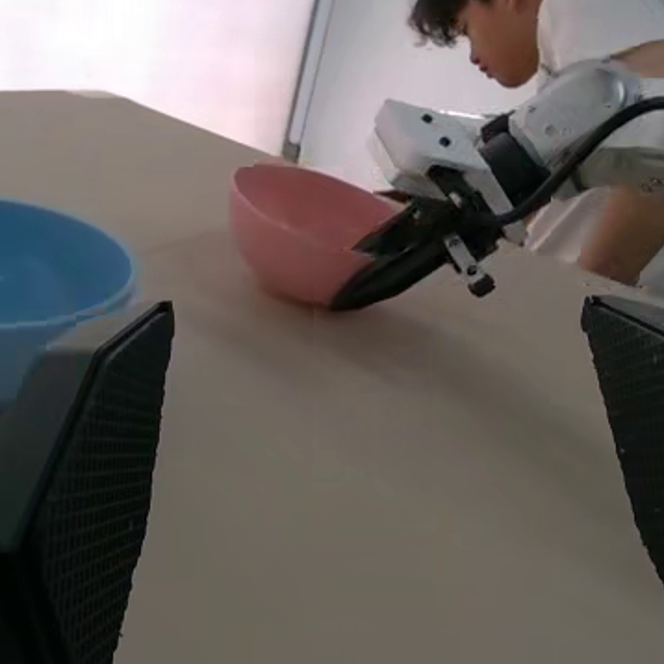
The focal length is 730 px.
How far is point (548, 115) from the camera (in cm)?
39.0
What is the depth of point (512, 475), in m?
0.342
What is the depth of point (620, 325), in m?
0.093
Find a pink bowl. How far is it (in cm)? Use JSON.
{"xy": [323, 208], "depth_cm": 55.2}
